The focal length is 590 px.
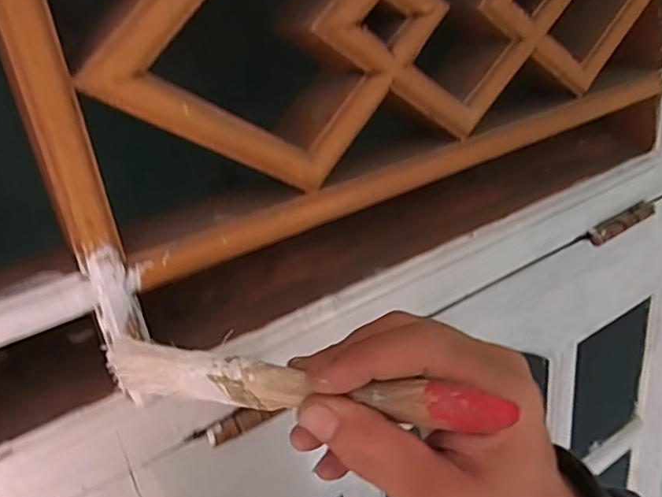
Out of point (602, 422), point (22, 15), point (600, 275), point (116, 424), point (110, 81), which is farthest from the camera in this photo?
point (602, 422)

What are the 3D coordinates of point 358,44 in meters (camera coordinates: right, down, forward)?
(0.015, -0.107, 0.304)

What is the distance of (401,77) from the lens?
12.78 inches

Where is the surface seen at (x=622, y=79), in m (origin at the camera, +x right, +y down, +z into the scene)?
(0.227, -0.132, 0.451)

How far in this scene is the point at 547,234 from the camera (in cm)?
44.1

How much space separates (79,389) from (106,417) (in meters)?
0.022

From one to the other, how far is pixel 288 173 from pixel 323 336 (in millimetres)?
101

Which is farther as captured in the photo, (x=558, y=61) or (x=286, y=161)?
(x=558, y=61)

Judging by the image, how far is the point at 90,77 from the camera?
244mm

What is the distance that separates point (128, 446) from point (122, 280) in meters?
0.094

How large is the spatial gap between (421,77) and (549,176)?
0.643 feet

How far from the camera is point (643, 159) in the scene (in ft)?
1.626

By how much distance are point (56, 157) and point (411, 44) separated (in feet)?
0.622

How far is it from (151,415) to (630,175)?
409 millimetres

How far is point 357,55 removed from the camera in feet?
1.015

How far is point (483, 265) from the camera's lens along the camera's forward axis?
416 millimetres

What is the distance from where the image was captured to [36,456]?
11.24 inches

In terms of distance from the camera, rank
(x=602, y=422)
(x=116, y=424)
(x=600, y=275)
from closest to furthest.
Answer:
1. (x=116, y=424)
2. (x=600, y=275)
3. (x=602, y=422)

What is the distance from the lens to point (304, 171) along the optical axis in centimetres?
31.3

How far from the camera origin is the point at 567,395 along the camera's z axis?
0.530 metres

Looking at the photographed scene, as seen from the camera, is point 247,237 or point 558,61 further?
point 558,61

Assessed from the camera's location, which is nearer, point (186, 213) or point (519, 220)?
point (186, 213)

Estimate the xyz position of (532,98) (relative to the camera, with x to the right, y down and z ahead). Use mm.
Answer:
(148, -111, 427)
